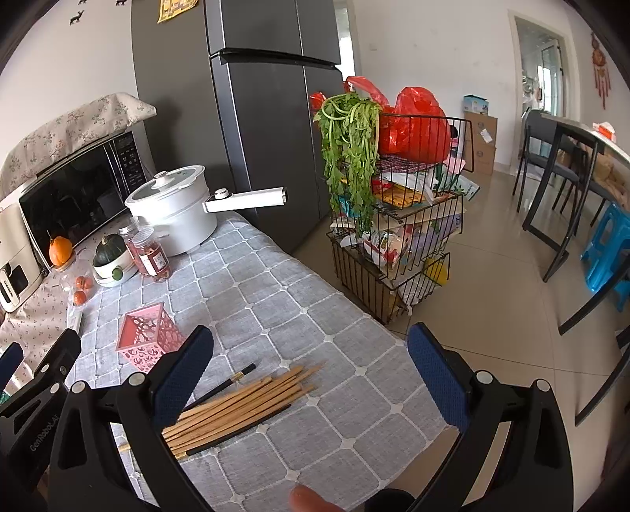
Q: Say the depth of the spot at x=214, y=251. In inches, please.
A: 21.6 in.
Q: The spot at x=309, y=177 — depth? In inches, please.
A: 38.3 in.
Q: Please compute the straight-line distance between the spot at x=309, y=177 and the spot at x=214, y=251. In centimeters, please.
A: 58.0 cm.
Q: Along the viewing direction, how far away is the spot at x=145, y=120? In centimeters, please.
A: 74.5 cm.
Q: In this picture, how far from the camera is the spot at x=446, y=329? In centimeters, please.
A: 65.3 cm.
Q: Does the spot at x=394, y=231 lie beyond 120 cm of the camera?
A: No.
